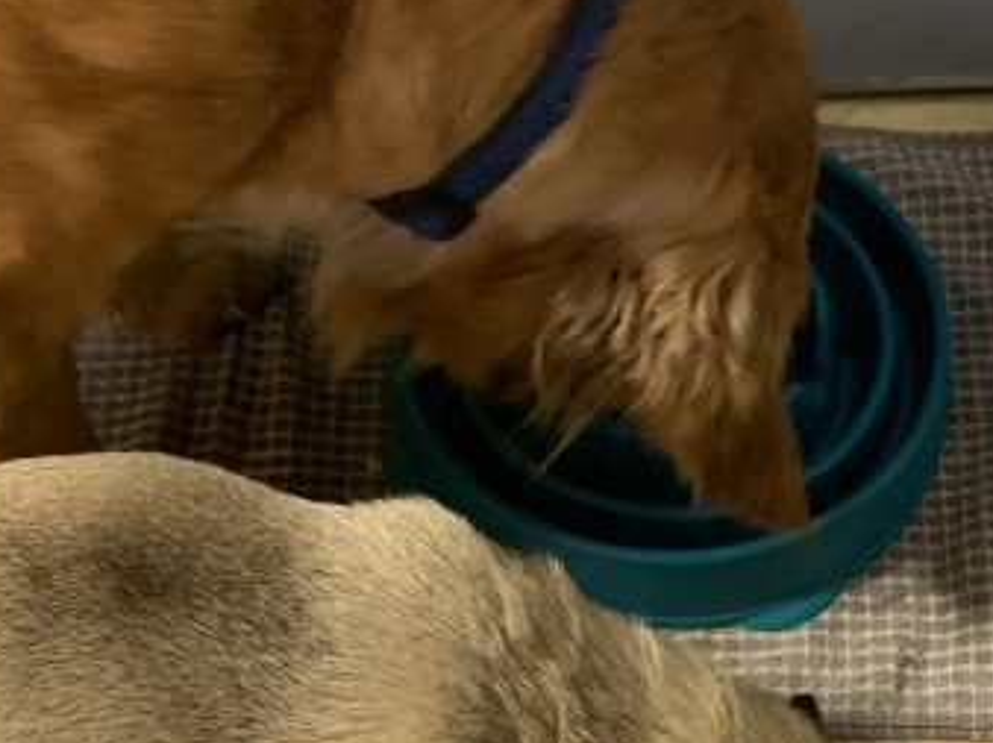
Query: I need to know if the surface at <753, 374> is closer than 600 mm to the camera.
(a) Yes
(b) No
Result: b
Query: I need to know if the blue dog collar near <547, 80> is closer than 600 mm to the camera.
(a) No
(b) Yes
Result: a
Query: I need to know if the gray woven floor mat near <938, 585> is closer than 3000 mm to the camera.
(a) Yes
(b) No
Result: a
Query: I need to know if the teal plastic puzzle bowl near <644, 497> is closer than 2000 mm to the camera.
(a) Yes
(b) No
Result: a
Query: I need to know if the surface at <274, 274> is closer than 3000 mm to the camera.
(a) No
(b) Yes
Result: b
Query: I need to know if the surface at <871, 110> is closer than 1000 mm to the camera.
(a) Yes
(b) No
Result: b
